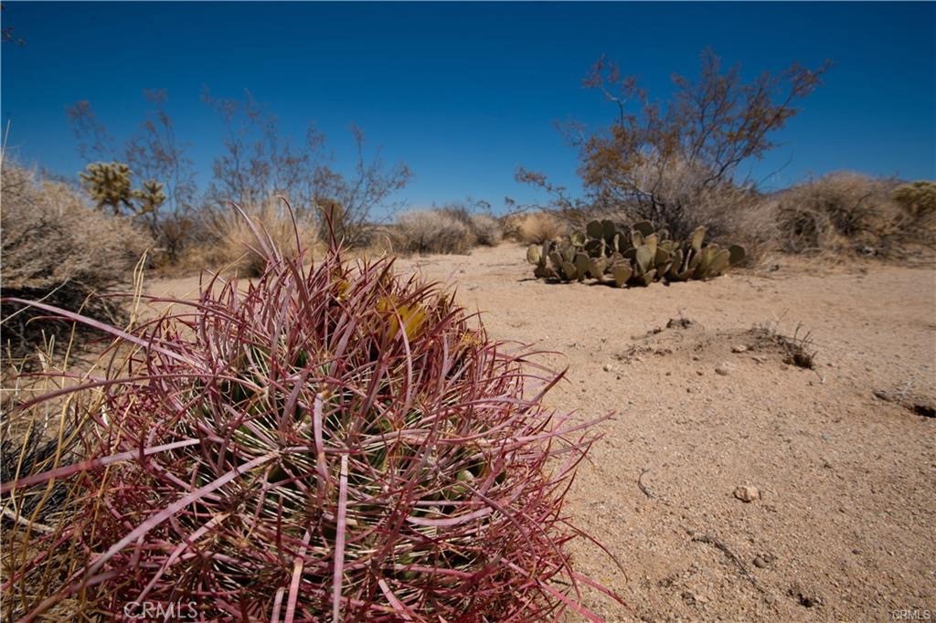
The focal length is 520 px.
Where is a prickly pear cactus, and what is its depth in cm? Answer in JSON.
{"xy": [631, 256], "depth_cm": 383.9}
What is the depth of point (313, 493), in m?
1.018
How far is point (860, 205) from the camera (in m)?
5.688
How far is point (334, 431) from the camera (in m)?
1.057
